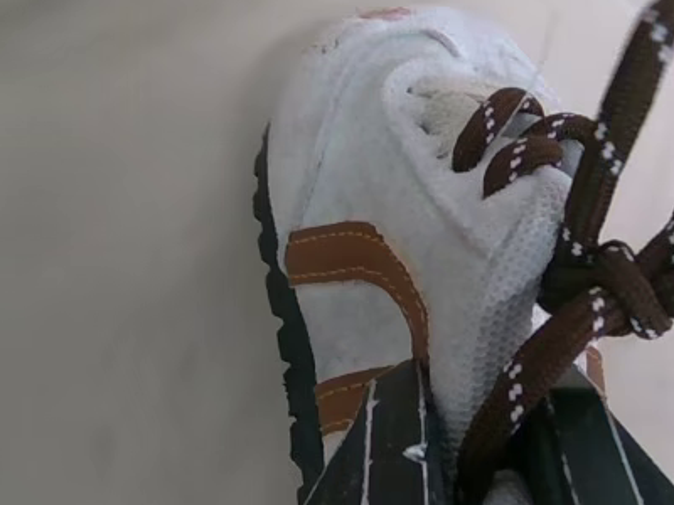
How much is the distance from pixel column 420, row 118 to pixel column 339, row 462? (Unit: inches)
2.6
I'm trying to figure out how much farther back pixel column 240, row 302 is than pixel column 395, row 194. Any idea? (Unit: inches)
2.0
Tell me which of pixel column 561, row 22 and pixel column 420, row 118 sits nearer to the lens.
pixel column 420, row 118
